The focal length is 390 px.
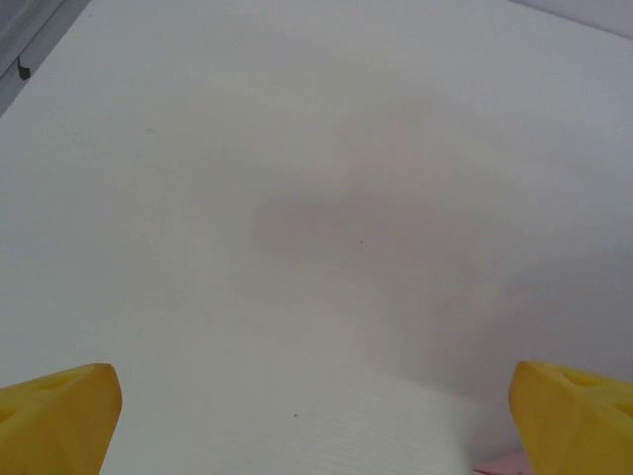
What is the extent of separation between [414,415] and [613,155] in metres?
0.296

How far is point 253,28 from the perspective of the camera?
362 mm

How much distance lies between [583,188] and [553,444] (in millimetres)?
324

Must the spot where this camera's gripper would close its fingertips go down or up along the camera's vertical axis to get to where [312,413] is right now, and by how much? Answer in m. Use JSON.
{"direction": "down", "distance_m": 0.078}

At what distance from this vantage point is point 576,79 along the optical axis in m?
0.378

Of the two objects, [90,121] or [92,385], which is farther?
[90,121]

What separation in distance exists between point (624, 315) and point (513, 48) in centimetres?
26.7

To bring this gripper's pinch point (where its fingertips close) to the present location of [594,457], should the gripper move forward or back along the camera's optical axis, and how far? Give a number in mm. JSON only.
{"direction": "back", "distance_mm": 25}

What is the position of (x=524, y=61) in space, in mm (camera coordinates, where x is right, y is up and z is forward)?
(210, 174, 380)

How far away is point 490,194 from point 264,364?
0.225 m

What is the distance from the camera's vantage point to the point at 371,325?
27.2 centimetres

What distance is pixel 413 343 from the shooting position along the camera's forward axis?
0.886 feet

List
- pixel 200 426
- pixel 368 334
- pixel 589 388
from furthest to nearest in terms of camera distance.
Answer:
1. pixel 368 334
2. pixel 200 426
3. pixel 589 388

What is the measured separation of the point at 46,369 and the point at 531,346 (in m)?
0.327

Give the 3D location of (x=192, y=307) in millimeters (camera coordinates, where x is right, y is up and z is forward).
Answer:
(-82, -48, 264)

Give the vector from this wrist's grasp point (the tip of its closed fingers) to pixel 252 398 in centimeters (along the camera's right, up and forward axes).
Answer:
(-4.1, -6.8, 15.4)

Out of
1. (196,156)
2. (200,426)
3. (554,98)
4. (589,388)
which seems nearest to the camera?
(589,388)

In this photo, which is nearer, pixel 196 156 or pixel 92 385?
pixel 92 385

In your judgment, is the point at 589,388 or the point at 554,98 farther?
the point at 554,98

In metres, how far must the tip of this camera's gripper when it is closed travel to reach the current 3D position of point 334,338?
0.177

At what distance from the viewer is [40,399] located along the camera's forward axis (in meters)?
0.072

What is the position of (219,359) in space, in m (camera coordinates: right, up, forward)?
(-0.062, -0.080, 0.254)

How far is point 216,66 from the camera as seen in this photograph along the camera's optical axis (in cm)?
34.1

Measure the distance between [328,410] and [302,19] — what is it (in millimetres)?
345

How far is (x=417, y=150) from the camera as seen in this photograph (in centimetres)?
32.9

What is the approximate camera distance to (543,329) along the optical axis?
283mm

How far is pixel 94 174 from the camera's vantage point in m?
0.292
